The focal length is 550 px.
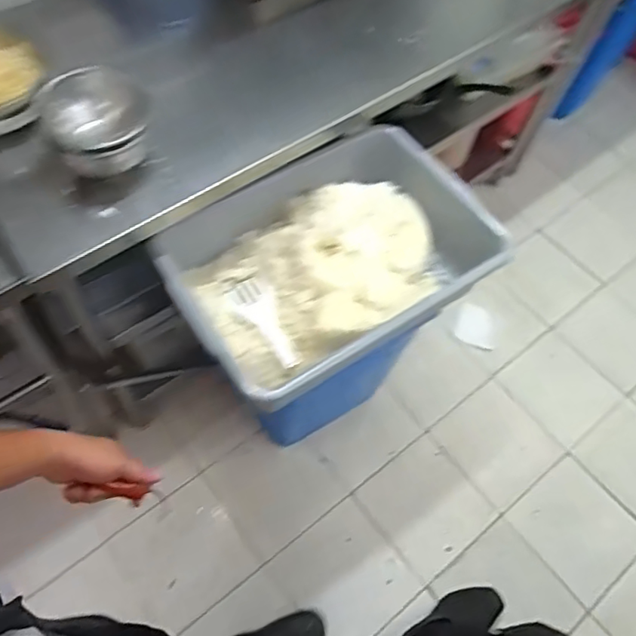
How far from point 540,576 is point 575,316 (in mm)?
883

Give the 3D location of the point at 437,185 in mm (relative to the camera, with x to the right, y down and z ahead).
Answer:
(255, -285, 1206)

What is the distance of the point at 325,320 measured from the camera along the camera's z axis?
3.403 ft

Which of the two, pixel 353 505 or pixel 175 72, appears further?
pixel 353 505

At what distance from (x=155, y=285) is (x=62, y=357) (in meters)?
0.261

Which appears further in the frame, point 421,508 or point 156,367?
point 421,508

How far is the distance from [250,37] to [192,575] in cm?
133.7

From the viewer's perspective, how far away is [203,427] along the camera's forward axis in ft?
5.183

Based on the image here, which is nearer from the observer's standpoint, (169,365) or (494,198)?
(169,365)

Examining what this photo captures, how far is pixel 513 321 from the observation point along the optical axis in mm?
1915

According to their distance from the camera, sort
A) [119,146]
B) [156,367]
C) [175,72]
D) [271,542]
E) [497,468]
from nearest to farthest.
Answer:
[119,146] < [175,72] < [156,367] < [271,542] < [497,468]

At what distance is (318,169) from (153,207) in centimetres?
38.6

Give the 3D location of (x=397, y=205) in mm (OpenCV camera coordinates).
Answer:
(169, -243, 1209)

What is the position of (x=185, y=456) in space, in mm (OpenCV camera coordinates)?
(-380, 396, 1558)

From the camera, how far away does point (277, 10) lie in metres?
1.301

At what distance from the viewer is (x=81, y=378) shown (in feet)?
3.938

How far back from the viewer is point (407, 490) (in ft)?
5.097

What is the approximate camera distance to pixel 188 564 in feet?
4.736

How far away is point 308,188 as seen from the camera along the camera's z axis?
1153 mm

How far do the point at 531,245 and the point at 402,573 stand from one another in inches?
49.42

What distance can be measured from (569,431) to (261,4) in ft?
4.835

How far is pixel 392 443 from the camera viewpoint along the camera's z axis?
1615mm

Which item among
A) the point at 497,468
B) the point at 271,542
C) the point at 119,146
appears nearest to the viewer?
the point at 119,146
